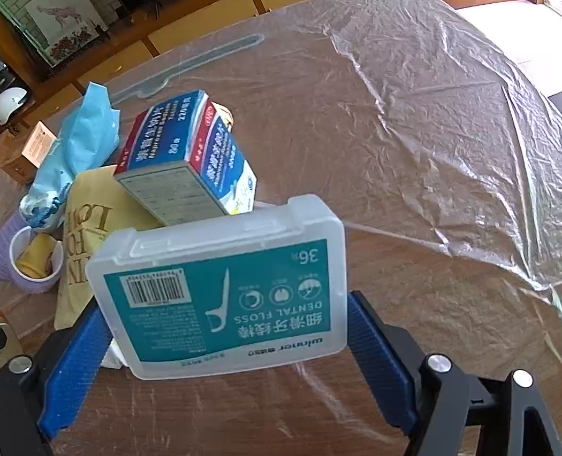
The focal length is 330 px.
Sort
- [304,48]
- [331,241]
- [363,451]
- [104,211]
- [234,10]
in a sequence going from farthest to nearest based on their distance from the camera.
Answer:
[234,10] → [304,48] → [104,211] → [363,451] → [331,241]

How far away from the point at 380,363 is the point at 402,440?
0.08 meters

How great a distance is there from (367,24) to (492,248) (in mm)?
251

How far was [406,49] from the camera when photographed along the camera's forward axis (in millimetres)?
250

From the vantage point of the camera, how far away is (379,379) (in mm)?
85

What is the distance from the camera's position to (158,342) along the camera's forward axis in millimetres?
102

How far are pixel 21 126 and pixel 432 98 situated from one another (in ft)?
7.02

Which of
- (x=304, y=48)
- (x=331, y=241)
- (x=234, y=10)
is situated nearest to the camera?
(x=331, y=241)

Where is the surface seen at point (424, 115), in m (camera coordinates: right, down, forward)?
(0.104, -0.078, 0.210)

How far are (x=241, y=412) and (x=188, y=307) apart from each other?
8.8 cm

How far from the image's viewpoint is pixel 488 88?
0.20 meters

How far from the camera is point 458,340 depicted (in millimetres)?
139

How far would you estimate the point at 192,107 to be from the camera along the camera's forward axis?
0.15 meters

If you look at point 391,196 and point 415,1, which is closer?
point 391,196

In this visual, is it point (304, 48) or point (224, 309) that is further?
point (304, 48)

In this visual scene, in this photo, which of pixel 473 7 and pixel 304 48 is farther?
pixel 473 7

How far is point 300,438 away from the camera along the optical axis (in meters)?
0.14

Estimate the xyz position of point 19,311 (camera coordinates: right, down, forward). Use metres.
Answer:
(-0.235, 0.081, 0.225)

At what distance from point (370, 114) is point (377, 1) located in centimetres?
20.0

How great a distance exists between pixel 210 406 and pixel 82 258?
0.11 meters

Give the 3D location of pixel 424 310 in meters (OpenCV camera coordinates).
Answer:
(0.073, 0.041, 0.152)

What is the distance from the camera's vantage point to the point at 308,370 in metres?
0.15

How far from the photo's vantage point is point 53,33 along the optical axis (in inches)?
56.50
